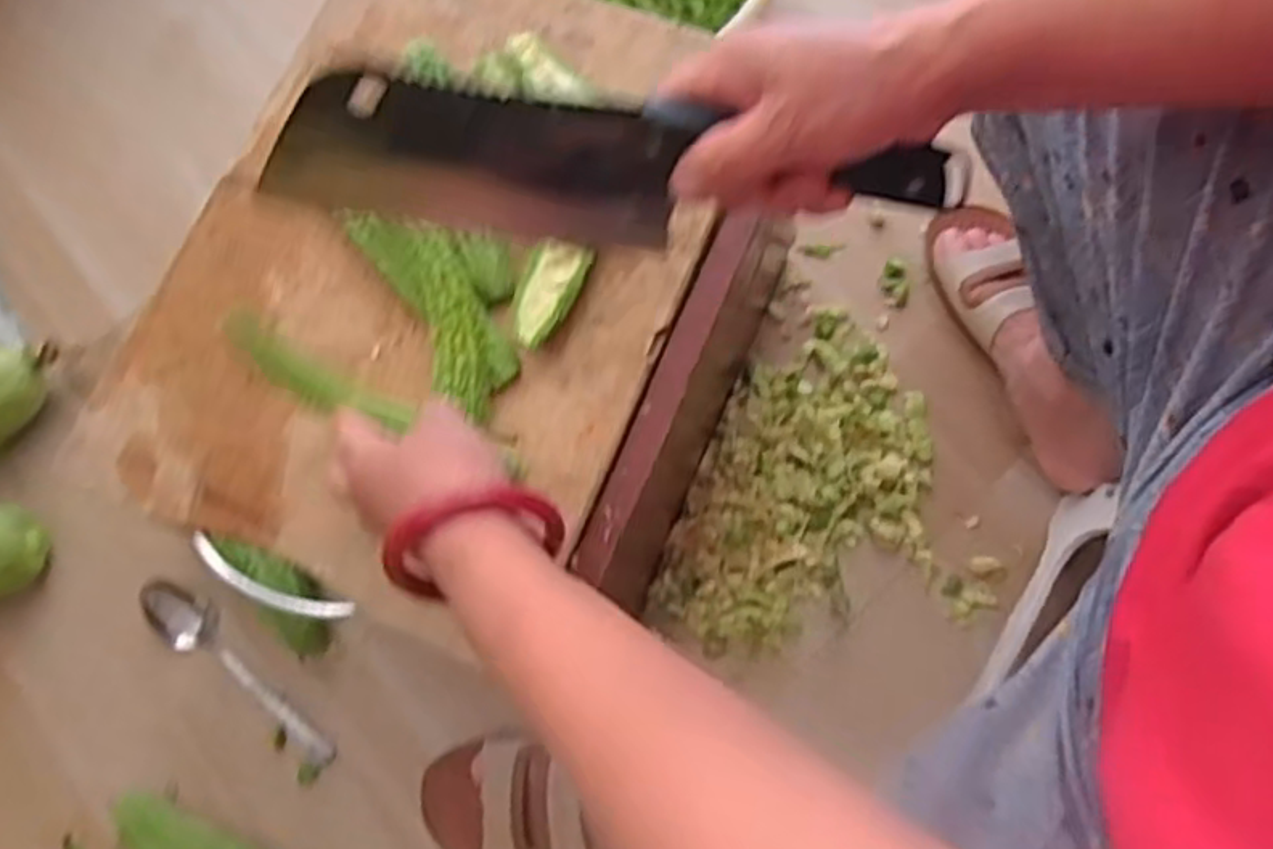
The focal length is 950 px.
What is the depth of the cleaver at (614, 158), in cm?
38.9
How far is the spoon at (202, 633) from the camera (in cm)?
72.8
